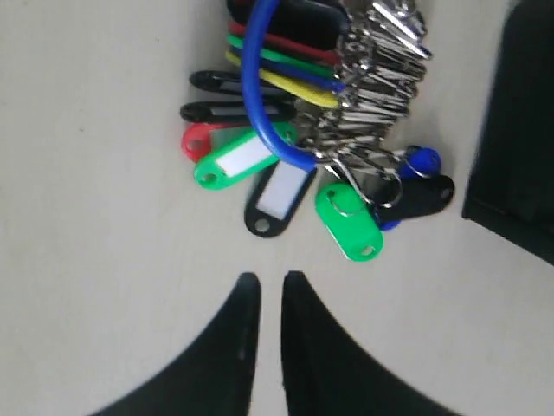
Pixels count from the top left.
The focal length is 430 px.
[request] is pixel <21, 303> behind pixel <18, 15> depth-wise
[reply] yes
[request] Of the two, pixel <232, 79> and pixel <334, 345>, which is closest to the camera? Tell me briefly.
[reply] Pixel <334, 345>, it seems.
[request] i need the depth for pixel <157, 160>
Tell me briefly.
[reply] Approximately 18.0cm.
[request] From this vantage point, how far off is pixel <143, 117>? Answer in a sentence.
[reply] It's 17.3cm away.
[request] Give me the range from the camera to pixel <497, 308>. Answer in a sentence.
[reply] Pixel <497, 308> sits about 26.5cm away.
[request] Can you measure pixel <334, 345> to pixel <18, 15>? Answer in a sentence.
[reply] I get 15.4cm.
